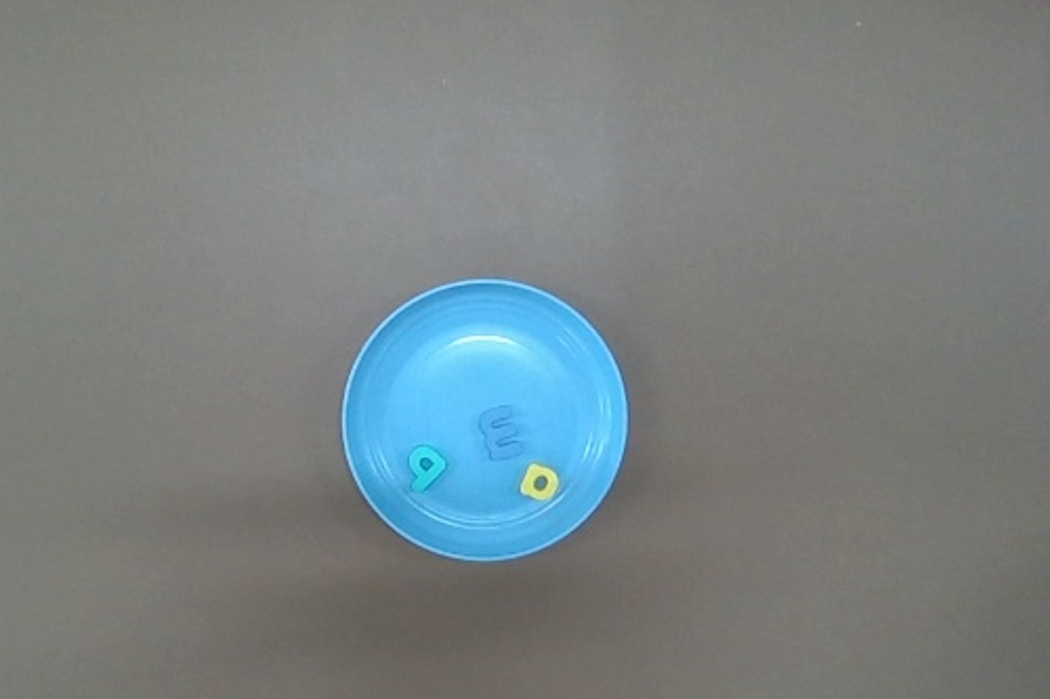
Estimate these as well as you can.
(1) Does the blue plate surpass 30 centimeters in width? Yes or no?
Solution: No.
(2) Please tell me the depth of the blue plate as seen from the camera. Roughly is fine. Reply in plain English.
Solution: 58 centimeters or so.
